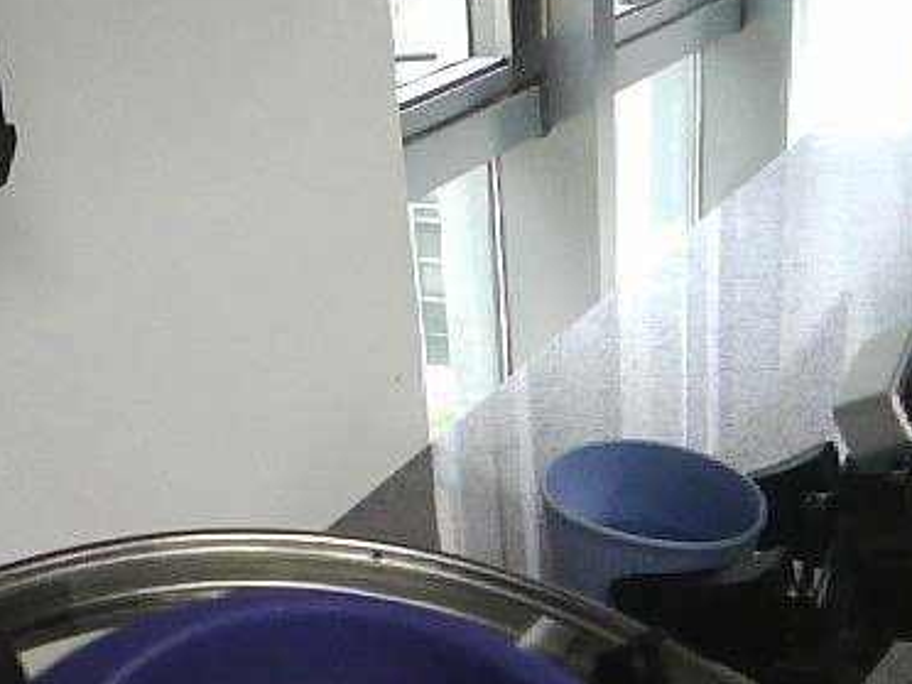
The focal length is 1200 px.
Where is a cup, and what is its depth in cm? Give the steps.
Pixel: (638, 506)
Edges: (550, 538), (741, 475)
Apparent size = √((741 - 550)² + (538 - 475)²) = 201 px
Real size ≈ 7.9 cm
Depth = focal length × real size / apparent size = 1200 × 7.9 / 201 = 47.2 cm
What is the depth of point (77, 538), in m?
0.609
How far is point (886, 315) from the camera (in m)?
1.031
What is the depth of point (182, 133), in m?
0.632
